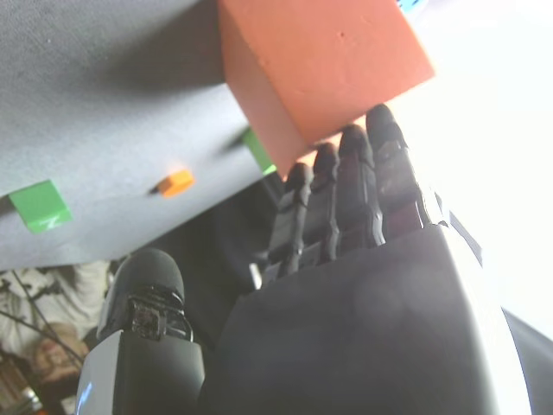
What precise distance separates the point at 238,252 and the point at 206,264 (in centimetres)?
10.9

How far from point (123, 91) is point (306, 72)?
0.417 feet

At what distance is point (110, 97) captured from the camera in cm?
19.2

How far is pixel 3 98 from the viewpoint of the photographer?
0.472 feet

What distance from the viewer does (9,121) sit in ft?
0.52

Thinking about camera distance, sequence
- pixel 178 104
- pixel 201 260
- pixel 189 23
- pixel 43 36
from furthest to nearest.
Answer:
1. pixel 201 260
2. pixel 178 104
3. pixel 189 23
4. pixel 43 36

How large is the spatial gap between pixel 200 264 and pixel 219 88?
74.3cm

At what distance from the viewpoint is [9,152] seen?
18.1 centimetres

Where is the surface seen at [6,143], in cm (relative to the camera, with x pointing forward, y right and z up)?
(17.2, -18.0, 4.8)

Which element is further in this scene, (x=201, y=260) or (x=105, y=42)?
(x=201, y=260)

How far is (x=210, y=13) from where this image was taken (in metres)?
0.18

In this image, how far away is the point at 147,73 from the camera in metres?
0.19

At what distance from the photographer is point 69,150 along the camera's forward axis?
217 millimetres

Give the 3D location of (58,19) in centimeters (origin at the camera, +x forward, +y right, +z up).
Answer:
(12.6, -10.8, 9.2)

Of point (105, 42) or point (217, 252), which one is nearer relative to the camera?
point (105, 42)

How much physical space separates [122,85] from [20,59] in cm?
6.1

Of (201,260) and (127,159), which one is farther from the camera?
(201,260)

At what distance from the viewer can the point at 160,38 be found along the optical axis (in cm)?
17.2

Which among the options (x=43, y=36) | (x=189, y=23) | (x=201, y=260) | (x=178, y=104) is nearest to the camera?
(x=43, y=36)

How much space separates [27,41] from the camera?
0.411 feet

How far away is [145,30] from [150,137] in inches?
5.01

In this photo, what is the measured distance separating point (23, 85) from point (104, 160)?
124mm

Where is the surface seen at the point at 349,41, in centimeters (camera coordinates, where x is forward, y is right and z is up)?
(17.1, 3.2, 10.8)
